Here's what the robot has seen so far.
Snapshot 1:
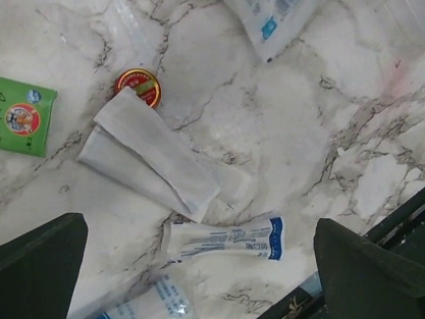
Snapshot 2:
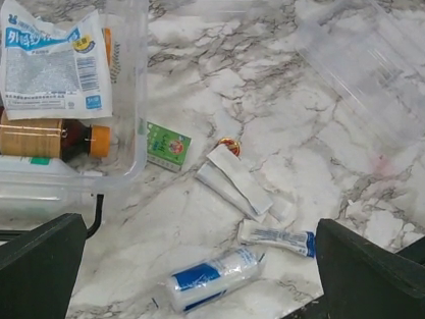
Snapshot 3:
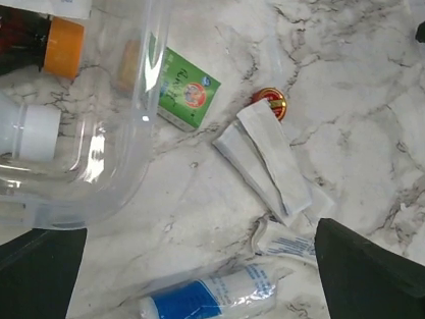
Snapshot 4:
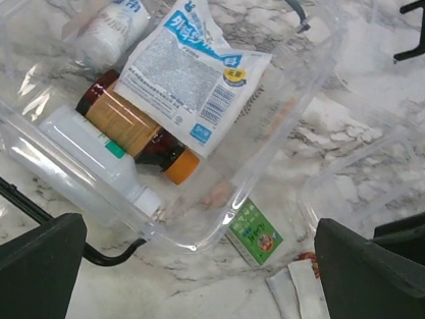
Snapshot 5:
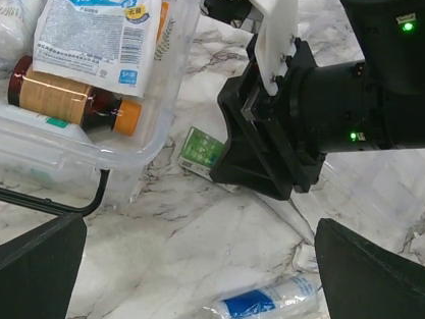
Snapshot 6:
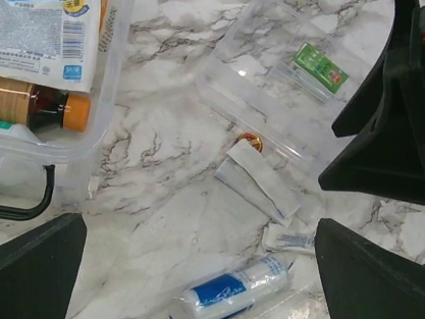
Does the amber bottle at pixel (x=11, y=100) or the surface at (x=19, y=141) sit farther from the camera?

amber bottle at pixel (x=11, y=100)

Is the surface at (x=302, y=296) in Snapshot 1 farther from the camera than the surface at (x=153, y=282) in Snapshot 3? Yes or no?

yes

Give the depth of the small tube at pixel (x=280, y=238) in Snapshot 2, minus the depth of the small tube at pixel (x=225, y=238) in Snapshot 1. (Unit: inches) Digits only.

6.0

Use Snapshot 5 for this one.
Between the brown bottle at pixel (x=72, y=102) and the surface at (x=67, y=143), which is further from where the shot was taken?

brown bottle at pixel (x=72, y=102)

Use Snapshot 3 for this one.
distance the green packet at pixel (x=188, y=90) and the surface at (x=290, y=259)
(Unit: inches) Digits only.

5.7

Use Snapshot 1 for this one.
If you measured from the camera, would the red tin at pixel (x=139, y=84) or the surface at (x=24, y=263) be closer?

surface at (x=24, y=263)

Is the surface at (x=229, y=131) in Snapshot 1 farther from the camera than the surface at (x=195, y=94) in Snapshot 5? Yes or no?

no

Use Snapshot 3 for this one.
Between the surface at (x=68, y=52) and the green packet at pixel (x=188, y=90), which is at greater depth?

green packet at pixel (x=188, y=90)

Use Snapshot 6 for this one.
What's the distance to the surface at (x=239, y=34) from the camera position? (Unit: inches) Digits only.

17.4

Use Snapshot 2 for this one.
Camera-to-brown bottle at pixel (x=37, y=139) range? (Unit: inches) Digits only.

13.3

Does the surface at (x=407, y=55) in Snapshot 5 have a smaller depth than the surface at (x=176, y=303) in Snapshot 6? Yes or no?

yes

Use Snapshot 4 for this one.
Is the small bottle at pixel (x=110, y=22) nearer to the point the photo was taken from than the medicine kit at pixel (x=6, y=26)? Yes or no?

no

